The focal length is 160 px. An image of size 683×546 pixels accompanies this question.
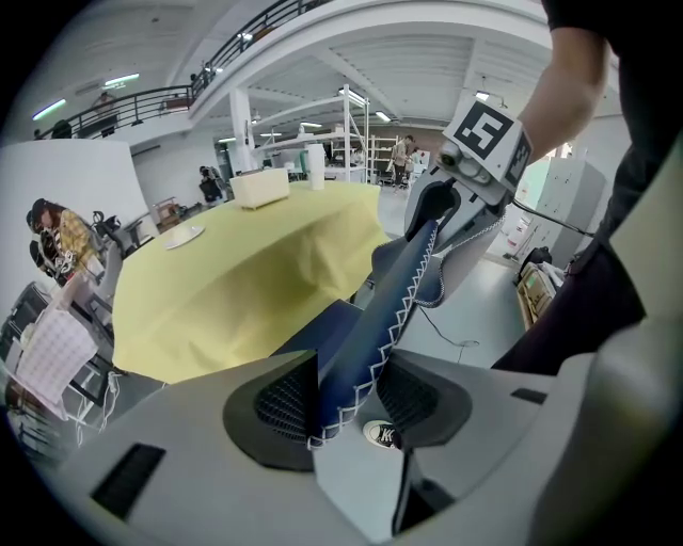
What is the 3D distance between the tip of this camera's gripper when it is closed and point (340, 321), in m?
0.466

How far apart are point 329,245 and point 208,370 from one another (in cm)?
51.0

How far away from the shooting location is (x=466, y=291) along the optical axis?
129.3 centimetres

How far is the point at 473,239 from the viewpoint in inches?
14.20

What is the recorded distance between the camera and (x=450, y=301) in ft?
4.035

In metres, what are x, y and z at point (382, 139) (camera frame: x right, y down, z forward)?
(1.479, -4.949, 5.050)

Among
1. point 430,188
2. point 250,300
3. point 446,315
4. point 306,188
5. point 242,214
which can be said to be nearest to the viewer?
point 430,188

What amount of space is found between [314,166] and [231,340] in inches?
30.51

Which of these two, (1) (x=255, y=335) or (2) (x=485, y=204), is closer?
(2) (x=485, y=204)

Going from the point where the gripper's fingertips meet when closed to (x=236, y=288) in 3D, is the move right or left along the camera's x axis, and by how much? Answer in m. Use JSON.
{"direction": "left", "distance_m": 0.235}

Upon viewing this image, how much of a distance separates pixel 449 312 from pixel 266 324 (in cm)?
131.7

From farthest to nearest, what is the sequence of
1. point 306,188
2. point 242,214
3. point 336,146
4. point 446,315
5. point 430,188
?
point 336,146
point 446,315
point 306,188
point 242,214
point 430,188

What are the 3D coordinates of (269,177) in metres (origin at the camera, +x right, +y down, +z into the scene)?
(-0.285, -0.354, 0.540)

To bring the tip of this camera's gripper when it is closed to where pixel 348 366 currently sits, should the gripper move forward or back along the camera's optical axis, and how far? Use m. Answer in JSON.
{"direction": "back", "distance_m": 0.025}

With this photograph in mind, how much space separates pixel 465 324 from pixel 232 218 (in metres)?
1.590

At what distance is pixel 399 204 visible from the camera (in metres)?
3.926

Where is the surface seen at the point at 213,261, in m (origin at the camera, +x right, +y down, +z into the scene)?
(-0.287, -0.016, 0.300)

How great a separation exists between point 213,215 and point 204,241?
0.930ft

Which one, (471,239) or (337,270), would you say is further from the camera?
(337,270)

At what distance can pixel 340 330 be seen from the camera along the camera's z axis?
530mm

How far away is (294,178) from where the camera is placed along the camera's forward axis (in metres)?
2.917

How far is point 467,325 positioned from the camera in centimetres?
103.5

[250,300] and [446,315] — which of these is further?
[446,315]

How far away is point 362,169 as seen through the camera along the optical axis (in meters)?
2.096

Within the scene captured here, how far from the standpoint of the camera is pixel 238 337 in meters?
0.335

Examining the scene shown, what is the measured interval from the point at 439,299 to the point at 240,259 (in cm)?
62.7

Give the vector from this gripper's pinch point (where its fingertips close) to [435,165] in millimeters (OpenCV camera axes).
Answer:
(121, -198, 74)
